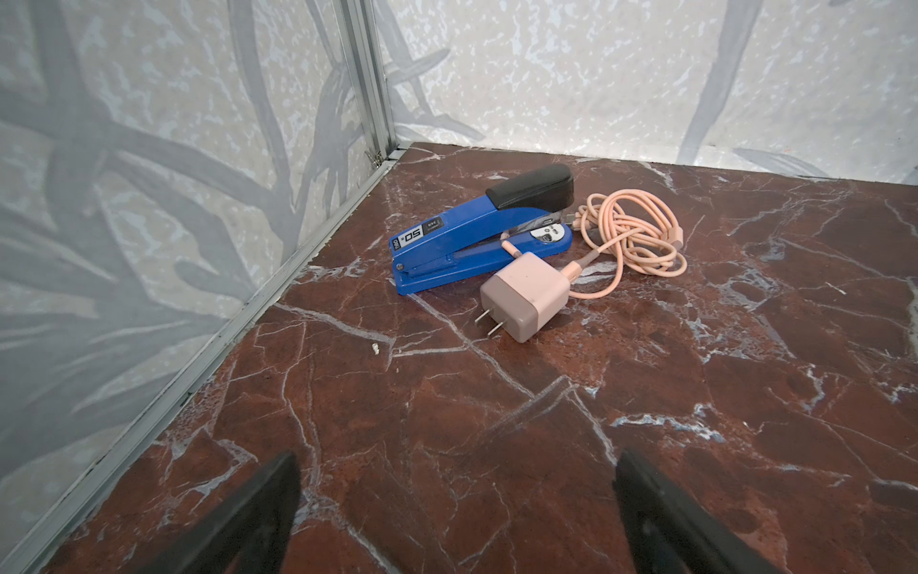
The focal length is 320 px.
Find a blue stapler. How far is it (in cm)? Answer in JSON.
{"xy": [447, 249], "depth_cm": 23.8}
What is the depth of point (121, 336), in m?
0.232
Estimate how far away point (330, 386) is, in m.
0.203
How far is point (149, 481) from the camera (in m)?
0.172
